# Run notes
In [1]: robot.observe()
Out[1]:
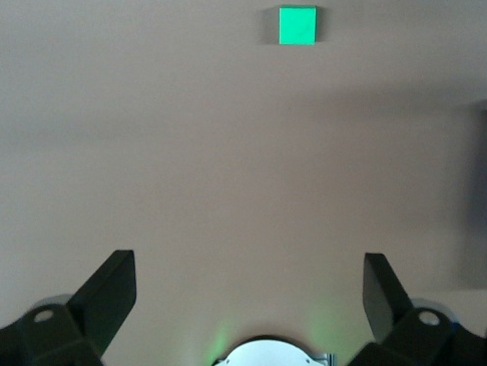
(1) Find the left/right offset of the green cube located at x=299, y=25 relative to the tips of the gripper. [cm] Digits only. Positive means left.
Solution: -3.4
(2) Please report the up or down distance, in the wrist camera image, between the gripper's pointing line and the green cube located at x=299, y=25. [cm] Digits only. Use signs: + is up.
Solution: 14.4
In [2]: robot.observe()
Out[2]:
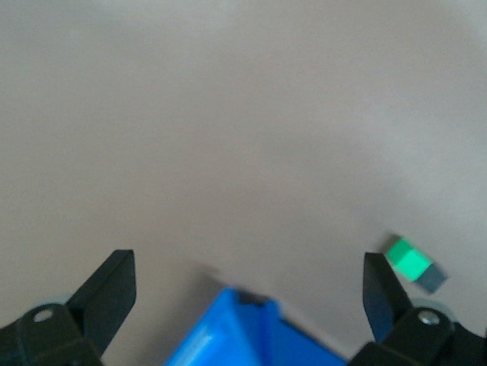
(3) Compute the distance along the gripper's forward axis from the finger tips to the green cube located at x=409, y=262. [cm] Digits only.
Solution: 34.2
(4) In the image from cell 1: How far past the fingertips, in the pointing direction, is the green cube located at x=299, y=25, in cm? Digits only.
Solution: 22.7
